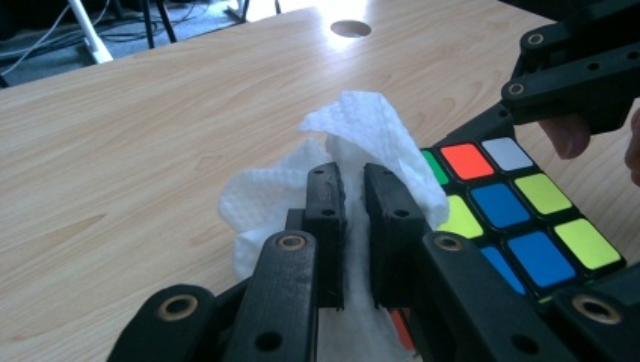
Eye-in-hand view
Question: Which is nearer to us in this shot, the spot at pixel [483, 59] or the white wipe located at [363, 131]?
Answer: white wipe located at [363, 131]

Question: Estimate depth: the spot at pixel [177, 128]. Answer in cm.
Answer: 26.6

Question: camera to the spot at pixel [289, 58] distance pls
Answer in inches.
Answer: 13.7

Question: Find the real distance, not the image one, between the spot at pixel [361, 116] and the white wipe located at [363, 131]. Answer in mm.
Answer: 5

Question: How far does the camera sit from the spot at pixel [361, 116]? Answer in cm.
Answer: 9.5

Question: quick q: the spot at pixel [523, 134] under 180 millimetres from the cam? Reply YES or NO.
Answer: NO

